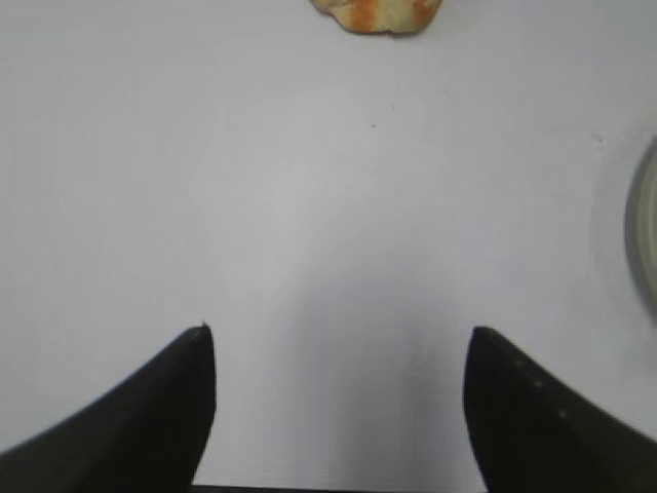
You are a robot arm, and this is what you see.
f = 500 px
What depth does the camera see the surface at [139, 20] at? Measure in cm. In camera coordinates, the surface at [139, 20] has a depth of 33.7 cm.
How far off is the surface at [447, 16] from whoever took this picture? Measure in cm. The surface at [447, 16] appears at a camera distance of 34.1 cm.
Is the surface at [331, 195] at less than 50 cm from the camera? yep
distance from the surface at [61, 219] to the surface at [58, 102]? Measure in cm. The surface at [61, 219] and the surface at [58, 102] sit about 7.7 cm from each other.
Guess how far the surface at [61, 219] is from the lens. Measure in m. The surface at [61, 219] is at a depth of 0.326 m.
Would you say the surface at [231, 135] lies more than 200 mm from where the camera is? yep
